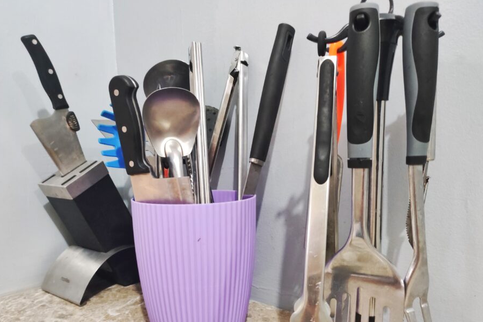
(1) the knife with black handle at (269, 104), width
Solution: 2.1 cm
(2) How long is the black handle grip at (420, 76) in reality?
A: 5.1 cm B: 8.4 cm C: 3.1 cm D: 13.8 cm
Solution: D: 13.8 cm
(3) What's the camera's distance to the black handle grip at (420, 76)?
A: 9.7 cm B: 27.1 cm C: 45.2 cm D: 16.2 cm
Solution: C: 45.2 cm
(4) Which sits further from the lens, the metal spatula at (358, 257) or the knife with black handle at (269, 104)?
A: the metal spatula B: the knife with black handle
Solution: B: the knife with black handle
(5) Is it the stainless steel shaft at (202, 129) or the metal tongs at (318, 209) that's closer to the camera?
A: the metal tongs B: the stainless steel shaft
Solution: A: the metal tongs
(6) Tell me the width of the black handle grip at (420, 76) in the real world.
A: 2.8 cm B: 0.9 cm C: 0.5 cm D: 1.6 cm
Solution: A: 2.8 cm
